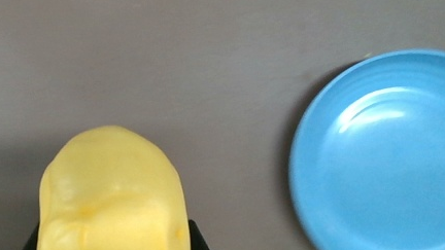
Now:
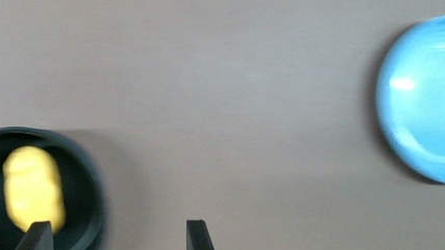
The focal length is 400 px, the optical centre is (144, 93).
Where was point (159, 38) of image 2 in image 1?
[6, 105]
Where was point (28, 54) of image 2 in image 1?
out of view
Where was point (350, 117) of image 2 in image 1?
[257, 195]
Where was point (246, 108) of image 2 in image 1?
hidden
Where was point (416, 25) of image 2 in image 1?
[347, 65]
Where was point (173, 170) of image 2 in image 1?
out of view
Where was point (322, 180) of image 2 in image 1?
out of view
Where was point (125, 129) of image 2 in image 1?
out of view
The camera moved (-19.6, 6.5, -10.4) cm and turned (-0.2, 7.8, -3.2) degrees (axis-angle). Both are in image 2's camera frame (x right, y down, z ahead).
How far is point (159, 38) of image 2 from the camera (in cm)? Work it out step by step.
Match in image 1: (6, 105)
Lens distortion: small
Corrected for the turn = (6, 105) rotated by (0.2, -7.8, 3.2) degrees = (-59, 95)
Disparity in x = -59 − 159 = -218 px
Pixels from centre = -59 − 144 = -203 px
Depth = (focal length × move right − pixels from centre × move ahead) / disparity = (400 × (-19.6) − (-203) × (-10.4)) / (-218) = (-7840 − 2111.2) / (-218) = -9951.2 / (-218) = 45.6 cm
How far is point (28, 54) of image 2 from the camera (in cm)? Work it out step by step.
Match in image 1: out of view, so can't triangulate
Estimated depth ≈ 44.9 cm
